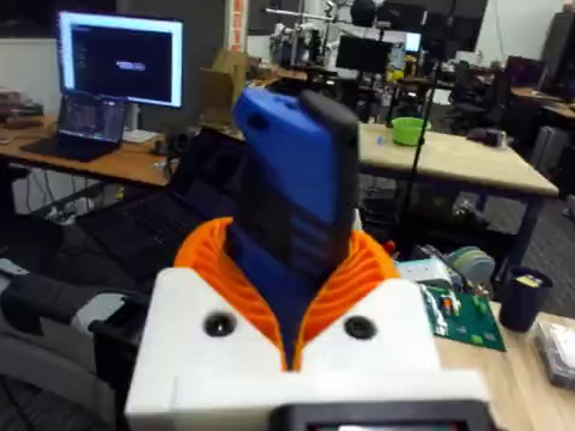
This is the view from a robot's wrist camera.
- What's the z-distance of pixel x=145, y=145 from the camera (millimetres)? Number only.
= 1926
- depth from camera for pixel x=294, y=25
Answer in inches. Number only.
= 195.9
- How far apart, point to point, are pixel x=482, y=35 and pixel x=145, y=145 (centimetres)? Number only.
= 570.1
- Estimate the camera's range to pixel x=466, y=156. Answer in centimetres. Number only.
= 258.6
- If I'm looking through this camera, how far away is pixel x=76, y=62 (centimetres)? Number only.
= 187.3
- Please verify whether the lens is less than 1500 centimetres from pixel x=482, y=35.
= Yep
